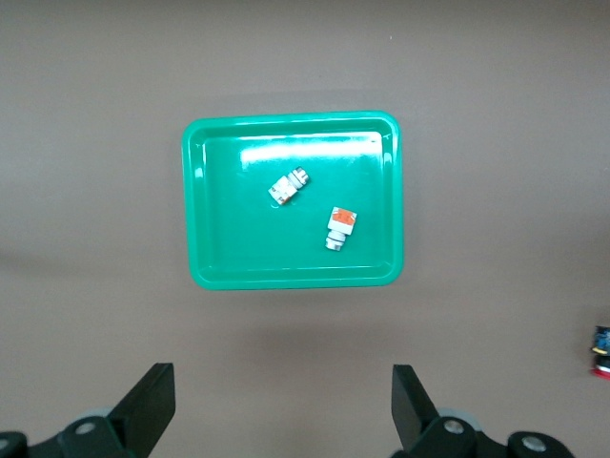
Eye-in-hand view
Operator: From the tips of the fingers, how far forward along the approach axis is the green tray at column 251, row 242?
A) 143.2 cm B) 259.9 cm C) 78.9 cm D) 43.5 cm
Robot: D
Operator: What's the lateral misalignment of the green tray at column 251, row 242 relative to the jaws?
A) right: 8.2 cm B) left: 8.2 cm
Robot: B
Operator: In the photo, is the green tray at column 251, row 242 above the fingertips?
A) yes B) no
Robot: A
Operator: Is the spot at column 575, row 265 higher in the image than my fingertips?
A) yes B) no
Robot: A
